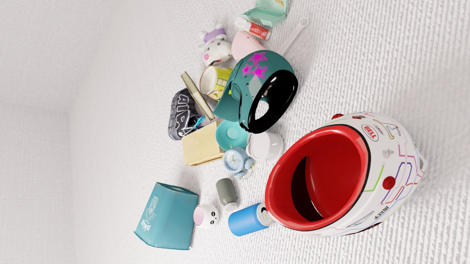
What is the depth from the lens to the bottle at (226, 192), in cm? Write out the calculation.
Edge pixels: (223, 178), (231, 211)
True span across the line of sight: about 11.9 cm
Span in pixels = sqrt((231 - 223)^2 + (211 - 178)^2) = 34 px
Focal length: about 340 px
Distance = focal length * true span / span in pixels = 340 * 11.9 / 34 = 119.0 cm
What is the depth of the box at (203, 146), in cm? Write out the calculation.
Edge pixels: (183, 157), (224, 151)
True span across the line of sight: about 16.5 cm
Span in pixels = sqrt((224 - 183)^2 + (157 - 151)^2) = 41 px
Distance = focal length * true span / span in pixels = 340 * 16.5 / 41 = 136.8 cm
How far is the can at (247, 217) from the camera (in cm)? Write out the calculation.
Edge pixels: (229, 228), (268, 213)
True span across the line of sight: about 13.0 cm
Span in pixels = sqrt((268 - 229)^2 + (228 - 213)^2) = 42 px
Distance = focal length * true span / span in pixels = 340 * 13.0 / 42 = 105.2 cm
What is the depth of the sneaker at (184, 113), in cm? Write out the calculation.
Edge pixels: (177, 92), (199, 128)
True span across the line of sight: about 18.3 cm
Span in pixels = sqrt((199 - 177)^2 + (128 - 92)^2) = 42 px
Distance = focal length * true span / span in pixels = 340 * 18.3 / 42 = 148.1 cm
